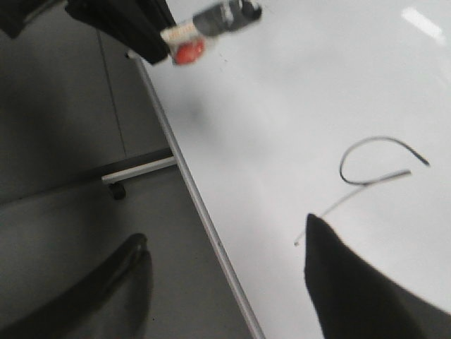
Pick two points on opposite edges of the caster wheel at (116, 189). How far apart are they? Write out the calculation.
True span ≈ 6.7 cm
Opposite edges: (115, 183), (120, 199)
Apparent span = √((120 − 115)² + (199 − 183)²) = 17 px
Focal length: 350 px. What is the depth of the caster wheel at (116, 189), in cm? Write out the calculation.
Depth = focal length × true span ÷ apparent span = 350 × 6.7 ÷ 17 = 137.9 cm
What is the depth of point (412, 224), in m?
0.289
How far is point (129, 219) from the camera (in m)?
1.283
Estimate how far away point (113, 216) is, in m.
1.286
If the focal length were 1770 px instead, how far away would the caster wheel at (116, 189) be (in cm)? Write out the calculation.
Depth = focal length × true span ÷ apparent span = 1770 × 6.7 ÷ 17 = 697.6 cm
